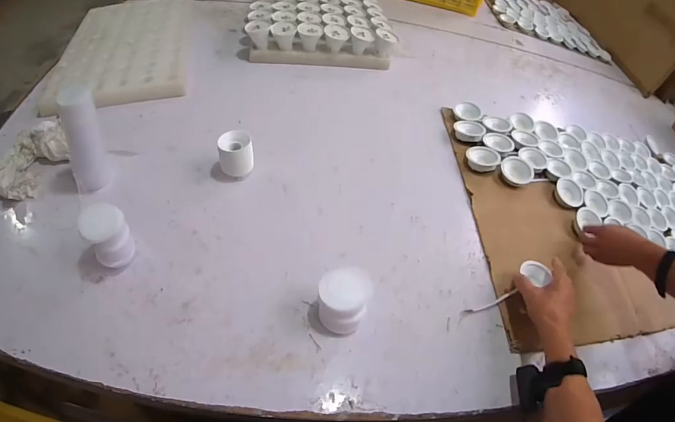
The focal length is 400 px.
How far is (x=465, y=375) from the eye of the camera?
1.662 ft

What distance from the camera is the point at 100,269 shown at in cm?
51.9

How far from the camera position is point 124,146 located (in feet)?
2.23

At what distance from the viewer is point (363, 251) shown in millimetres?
623

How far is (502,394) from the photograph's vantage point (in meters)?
0.49

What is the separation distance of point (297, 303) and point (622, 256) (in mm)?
530

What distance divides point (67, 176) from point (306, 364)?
54.0 centimetres

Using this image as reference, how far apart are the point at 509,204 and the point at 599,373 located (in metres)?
0.37

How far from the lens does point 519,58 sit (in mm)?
1272

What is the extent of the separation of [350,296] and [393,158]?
0.37m

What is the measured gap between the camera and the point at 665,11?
129.7cm

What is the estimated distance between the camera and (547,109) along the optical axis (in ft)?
3.40

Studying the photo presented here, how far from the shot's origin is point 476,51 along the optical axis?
1.25 metres

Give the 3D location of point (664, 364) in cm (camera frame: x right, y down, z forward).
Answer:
(61.6, 30.7, 53.6)

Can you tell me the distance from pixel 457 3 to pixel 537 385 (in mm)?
1507

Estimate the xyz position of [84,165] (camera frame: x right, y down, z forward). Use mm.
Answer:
(-407, -68, 547)

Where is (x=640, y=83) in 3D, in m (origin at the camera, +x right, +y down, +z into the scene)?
(1.376, -0.584, 1.384)
